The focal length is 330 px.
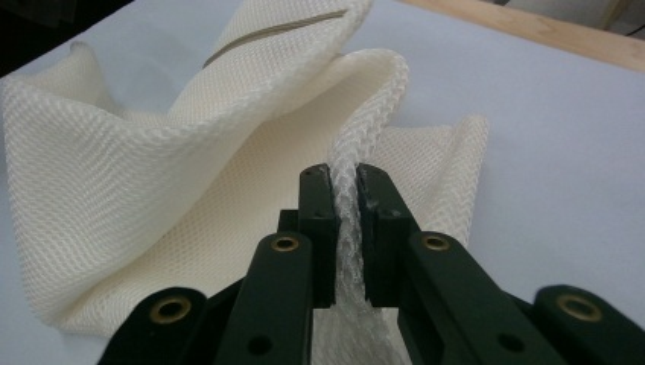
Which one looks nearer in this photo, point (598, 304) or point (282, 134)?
point (598, 304)

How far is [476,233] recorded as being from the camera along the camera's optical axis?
0.20 m

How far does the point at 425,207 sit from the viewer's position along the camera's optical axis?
192 mm

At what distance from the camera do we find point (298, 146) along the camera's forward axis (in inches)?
8.48

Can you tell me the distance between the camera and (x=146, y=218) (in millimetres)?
170

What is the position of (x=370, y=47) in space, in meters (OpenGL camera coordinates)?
(0.047, 0.129, -0.318)

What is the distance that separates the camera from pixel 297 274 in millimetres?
63

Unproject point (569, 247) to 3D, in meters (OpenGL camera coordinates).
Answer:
(0.139, -0.036, -0.184)

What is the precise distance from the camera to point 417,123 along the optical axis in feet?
0.83

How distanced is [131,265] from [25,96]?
0.10 metres

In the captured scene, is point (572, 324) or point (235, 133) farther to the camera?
point (235, 133)

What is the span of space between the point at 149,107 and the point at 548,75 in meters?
0.36

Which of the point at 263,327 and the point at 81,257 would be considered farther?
the point at 81,257

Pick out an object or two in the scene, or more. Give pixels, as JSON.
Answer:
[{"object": "mesh bag", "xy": [189, 183]}]

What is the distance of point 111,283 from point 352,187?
0.17m

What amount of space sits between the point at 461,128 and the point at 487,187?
0.150 feet

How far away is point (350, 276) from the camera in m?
0.09

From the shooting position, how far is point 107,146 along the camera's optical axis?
0.502 feet
